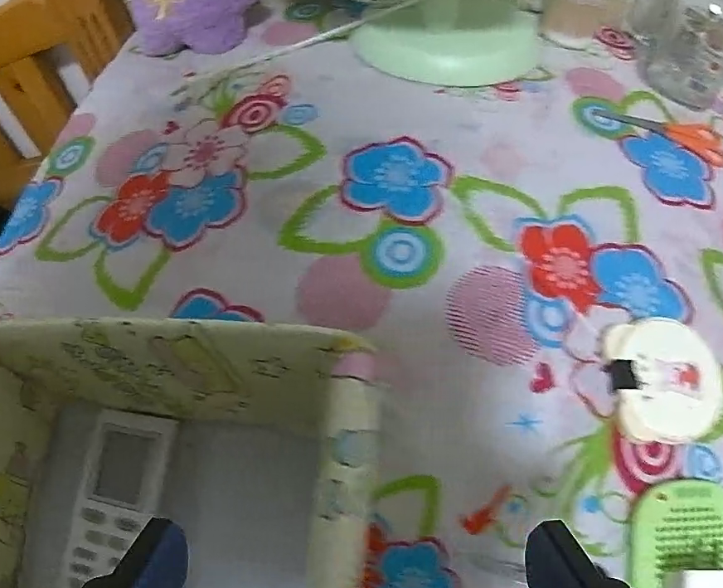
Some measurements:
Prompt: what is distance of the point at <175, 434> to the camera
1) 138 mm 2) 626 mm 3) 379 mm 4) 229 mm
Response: 4

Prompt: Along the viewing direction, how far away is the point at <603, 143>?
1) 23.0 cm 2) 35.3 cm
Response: 2

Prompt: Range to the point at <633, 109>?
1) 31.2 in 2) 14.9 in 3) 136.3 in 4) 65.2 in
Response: 2

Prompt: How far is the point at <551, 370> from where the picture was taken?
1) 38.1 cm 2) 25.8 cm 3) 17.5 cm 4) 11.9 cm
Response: 2

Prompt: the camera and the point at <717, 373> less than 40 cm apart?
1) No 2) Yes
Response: 2

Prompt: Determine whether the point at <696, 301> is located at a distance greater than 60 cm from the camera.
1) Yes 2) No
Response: 2

